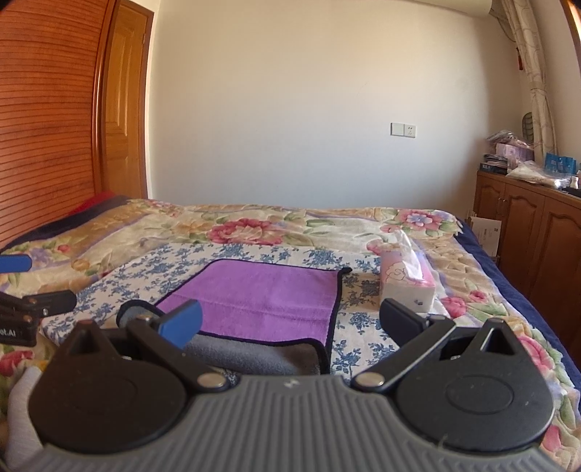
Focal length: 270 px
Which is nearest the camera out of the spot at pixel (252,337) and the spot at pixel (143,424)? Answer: The spot at pixel (143,424).
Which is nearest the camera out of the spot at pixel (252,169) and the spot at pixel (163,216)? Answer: The spot at pixel (163,216).
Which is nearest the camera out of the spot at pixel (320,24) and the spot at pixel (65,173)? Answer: The spot at pixel (65,173).
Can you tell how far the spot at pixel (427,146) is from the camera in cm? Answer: 154.8 centimetres.
